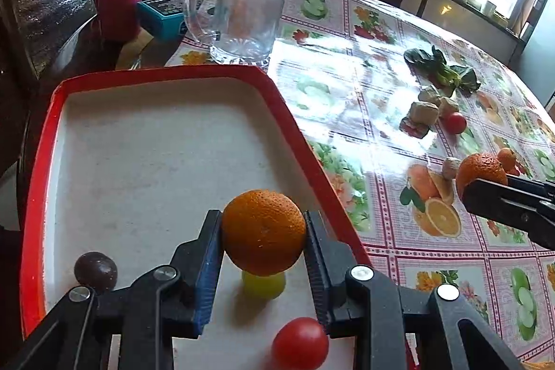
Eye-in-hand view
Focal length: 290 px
Which way should the wrist shift in the image, left or right, to go from hovering above the dark round fruit at x=96, y=271 to hovering above the green grape at x=263, y=285?
[A] left
[B] right

B

If the camera focused exactly on the green grape at x=263, y=285, would the orange at x=264, y=233 be blurred because it lies in front of the focus or behind the focus?
[A] behind the focus
[B] in front of the focus

B

Measured horizontally, which is nearer the left border of the photo: the green grape at x=263, y=285 or the dark round fruit at x=96, y=271?
[A] the green grape
[B] the dark round fruit

B

